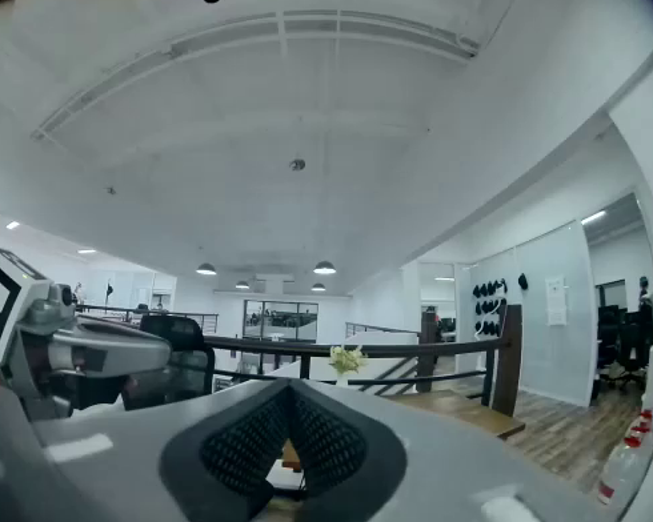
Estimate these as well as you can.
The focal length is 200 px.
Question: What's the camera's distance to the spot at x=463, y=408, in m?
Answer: About 0.79 metres

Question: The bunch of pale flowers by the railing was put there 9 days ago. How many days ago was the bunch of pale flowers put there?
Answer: The bunch of pale flowers was put there 9 days ago.

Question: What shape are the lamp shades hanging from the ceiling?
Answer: The lamp shades are dome-shaped.

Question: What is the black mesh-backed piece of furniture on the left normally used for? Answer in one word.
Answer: Sitting

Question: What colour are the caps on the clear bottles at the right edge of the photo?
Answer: Red

